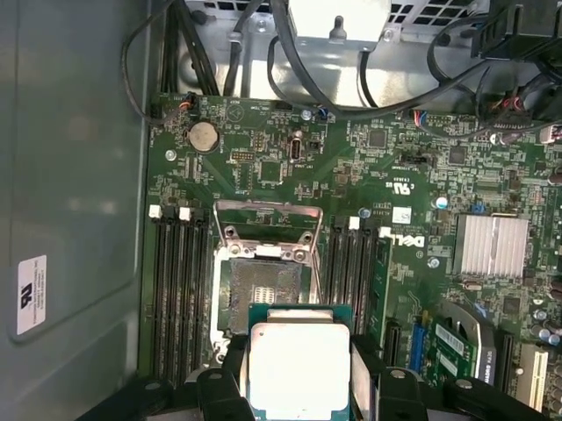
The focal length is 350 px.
Teleop here, how wide is the finned heatsink at [490, 241] so I can set the jaws? (Unit: centimeters) Tell me briefly.
4.7 cm
Looking at this photo, what's the depth of the finned heatsink at [490, 241]? (Unit: centimeters) Tell me briefly.
Roughly 24.3 cm from the viewpoint.
